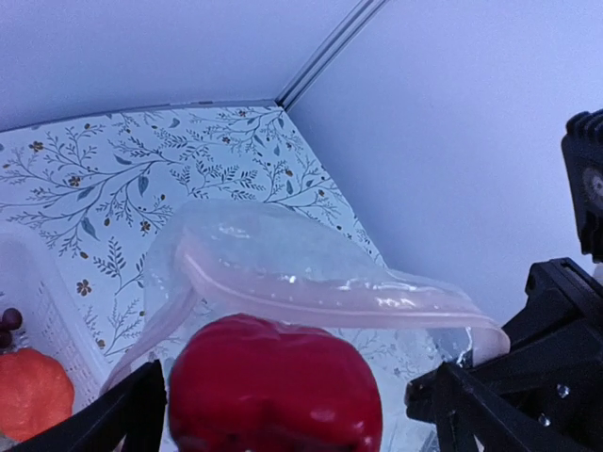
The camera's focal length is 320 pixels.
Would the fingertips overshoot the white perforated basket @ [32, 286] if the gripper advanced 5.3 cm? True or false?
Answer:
False
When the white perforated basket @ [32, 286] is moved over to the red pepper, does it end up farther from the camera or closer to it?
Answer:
Closer
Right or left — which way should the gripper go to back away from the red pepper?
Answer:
Right
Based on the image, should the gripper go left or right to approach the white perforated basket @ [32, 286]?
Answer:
Left
